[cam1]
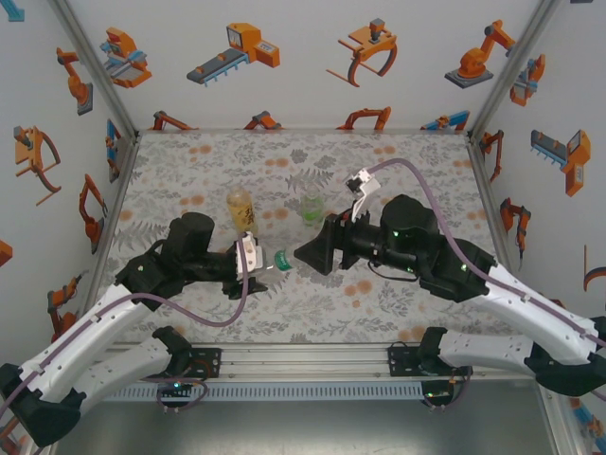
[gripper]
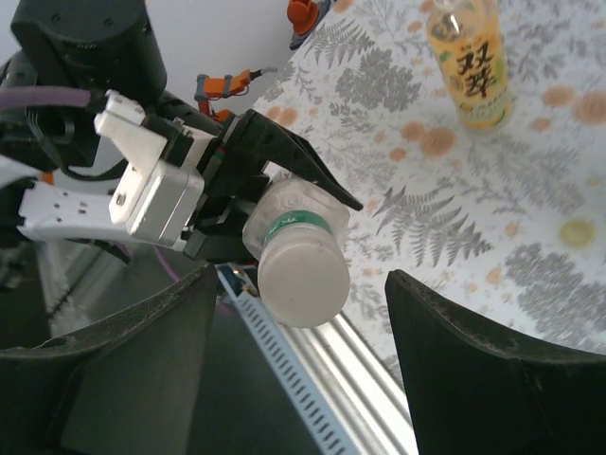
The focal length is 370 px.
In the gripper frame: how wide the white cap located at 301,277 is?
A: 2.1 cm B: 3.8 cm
B
